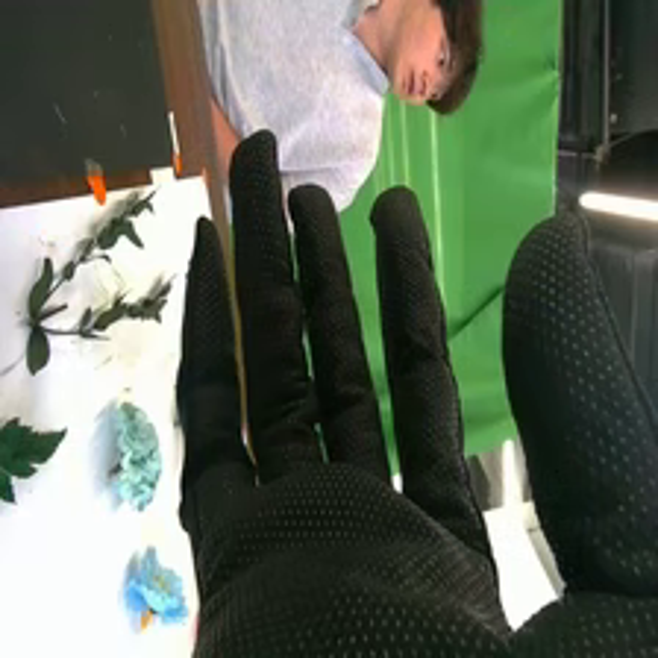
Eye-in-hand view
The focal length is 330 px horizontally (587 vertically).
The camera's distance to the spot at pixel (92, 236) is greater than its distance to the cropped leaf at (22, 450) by 6.0 centimetres.
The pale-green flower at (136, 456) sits 23.2 centimetres from the camera.
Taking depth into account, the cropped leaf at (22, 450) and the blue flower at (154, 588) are 10.4 centimetres apart.
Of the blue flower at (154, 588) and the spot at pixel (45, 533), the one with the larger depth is the blue flower at (154, 588).
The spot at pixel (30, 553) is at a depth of 17.7 centimetres.
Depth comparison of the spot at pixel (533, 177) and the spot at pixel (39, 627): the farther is the spot at pixel (533, 177).
